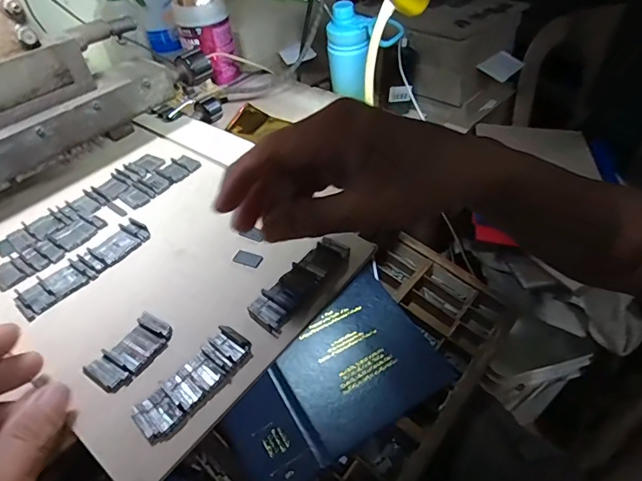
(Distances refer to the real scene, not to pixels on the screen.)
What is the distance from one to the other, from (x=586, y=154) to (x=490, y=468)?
66.1 cm

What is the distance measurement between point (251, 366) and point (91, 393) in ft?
0.294

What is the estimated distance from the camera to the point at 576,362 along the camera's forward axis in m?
0.851

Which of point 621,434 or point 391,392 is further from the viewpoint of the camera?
point 621,434

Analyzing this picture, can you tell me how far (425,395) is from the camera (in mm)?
566

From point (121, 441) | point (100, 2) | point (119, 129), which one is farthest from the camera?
point (100, 2)

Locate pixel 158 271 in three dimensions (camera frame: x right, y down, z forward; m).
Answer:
(-0.116, 0.022, 0.304)

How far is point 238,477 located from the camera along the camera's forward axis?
0.498 m

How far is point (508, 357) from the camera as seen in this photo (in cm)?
107.1

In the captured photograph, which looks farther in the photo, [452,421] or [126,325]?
[452,421]

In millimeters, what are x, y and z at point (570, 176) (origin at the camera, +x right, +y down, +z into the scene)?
(173, -45, 289)

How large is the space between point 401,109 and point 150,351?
0.765 metres

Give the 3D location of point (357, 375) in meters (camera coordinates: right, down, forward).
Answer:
(0.050, 0.183, 0.567)

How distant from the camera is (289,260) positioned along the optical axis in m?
0.294

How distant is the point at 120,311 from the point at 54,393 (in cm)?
6.6

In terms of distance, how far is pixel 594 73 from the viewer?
1.042 m

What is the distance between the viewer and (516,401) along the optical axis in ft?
2.935

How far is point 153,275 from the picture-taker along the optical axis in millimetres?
301

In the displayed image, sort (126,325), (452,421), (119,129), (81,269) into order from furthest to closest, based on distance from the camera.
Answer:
(452,421) > (119,129) > (81,269) > (126,325)

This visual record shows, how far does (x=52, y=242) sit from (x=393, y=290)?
496 millimetres

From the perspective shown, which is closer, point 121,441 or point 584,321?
point 121,441

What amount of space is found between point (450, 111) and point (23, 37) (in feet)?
2.546

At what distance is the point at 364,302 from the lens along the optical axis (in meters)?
0.646
